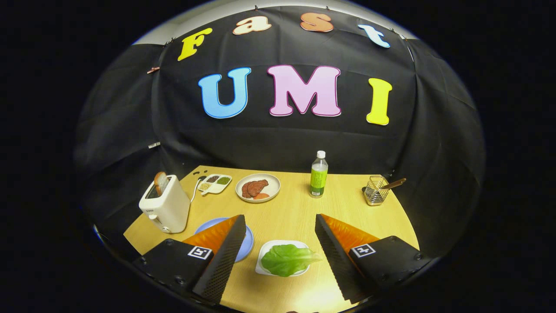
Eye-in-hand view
Of the small divided dish seen at <214, 184> and the blue plate seen at <248, 243>, which one is farther from the camera?
the small divided dish

What's the distance from my viewpoint to the small white tray seen at <263, 251>, in centimetres?
~32.8 centimetres

Figure out whether the white toaster seen at <166, 208> or the wooden-handled utensil seen at <395, 184> is nearer the camera.
the white toaster

